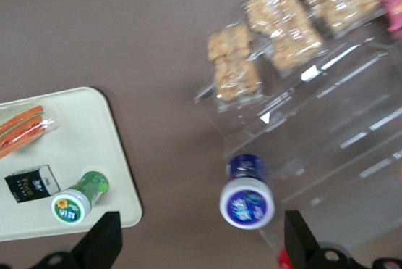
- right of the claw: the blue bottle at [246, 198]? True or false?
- true
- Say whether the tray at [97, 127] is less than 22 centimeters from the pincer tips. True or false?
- false
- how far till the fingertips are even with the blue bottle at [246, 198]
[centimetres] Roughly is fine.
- Still 13 centimeters.
